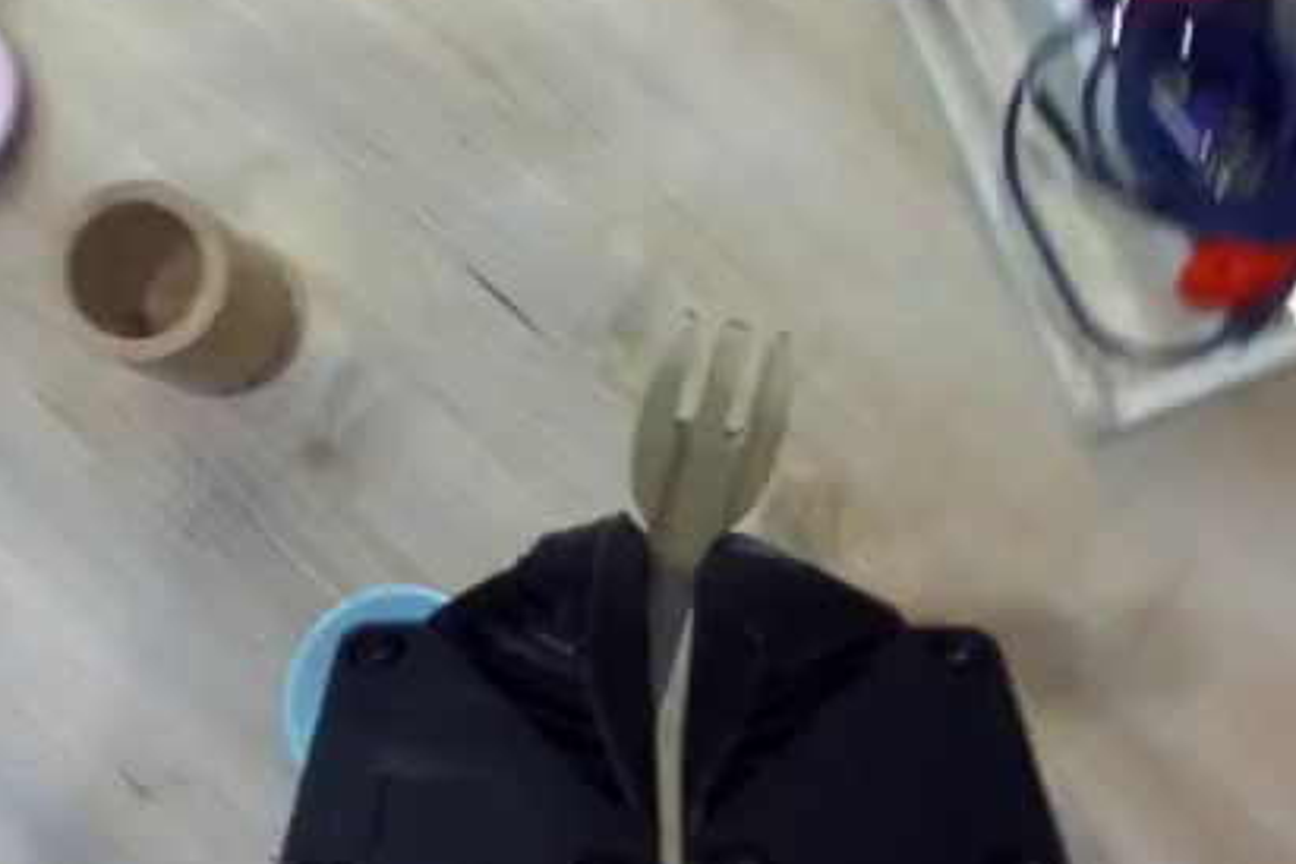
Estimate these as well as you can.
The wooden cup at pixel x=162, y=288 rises 0.058 metres from the work surface.
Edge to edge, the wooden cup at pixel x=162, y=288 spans 0.053 metres.
